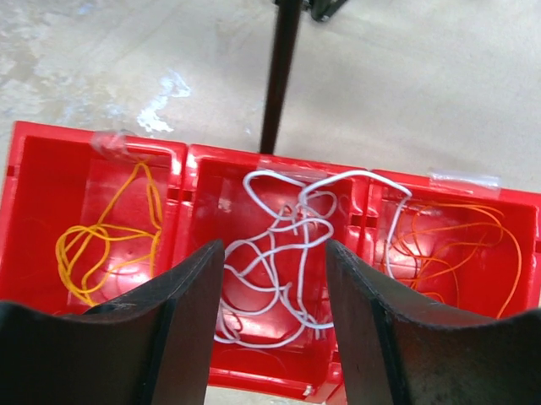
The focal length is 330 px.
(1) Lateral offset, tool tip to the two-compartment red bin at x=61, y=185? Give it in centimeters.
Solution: 17.3 cm to the left.
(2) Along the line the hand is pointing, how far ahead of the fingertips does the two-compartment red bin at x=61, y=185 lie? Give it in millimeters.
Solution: About 101 mm, forward only.
